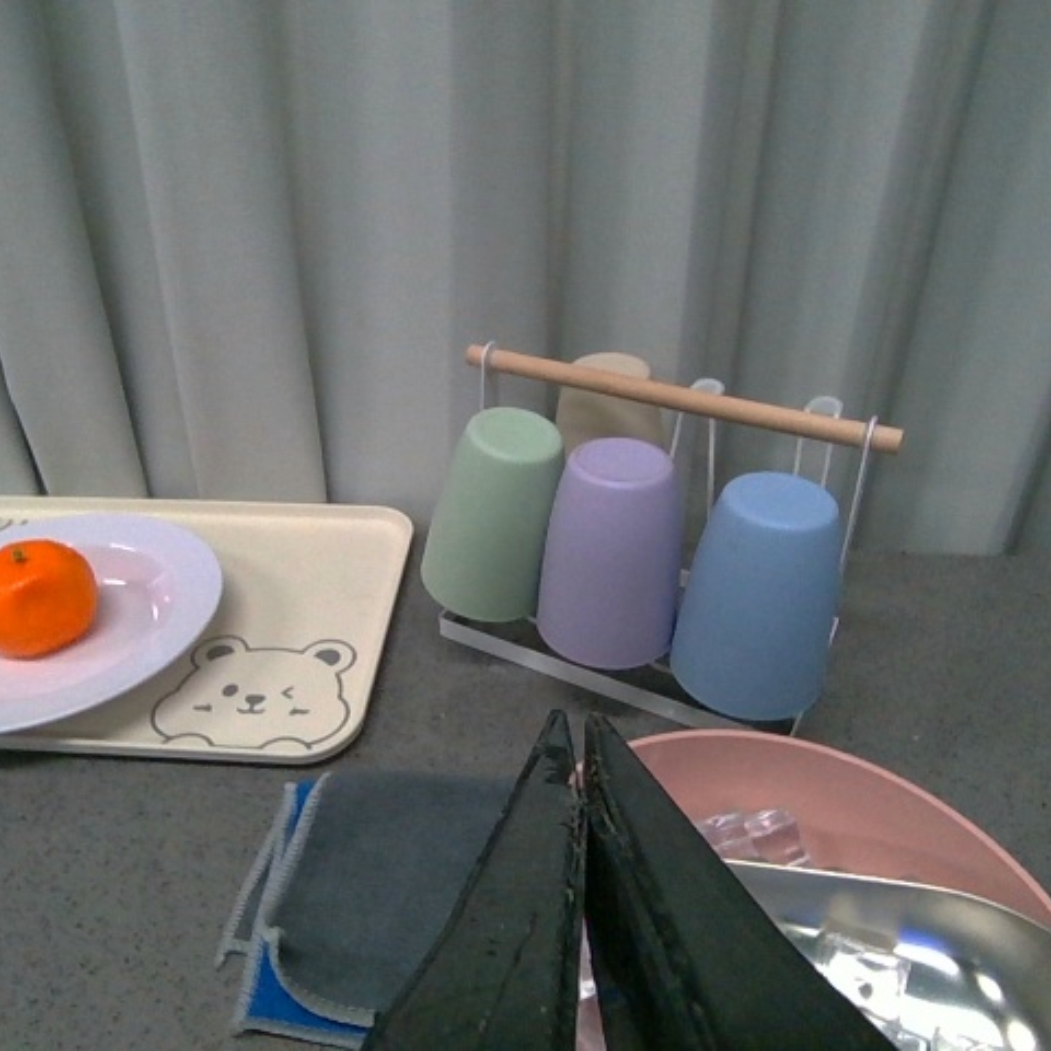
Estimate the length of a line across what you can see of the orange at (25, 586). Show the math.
Actual size ≈ 7.0 cm
Opposite edges: (5, 546), (55, 648)
Apparent size = √((55 - 5)² + (648 - 546)²) = 114 px
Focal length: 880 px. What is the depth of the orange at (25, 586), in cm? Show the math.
Distance = focal length × actual size / apparent size = 880 × 7.0 / 114 = 54.0 cm
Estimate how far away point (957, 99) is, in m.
0.550
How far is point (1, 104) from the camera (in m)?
0.528
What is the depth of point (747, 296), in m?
0.628
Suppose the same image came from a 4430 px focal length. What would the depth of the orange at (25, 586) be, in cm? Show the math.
Distance = focal length × actual size / apparent size = 4430 × 7.0 / 114 = 272.0 cm
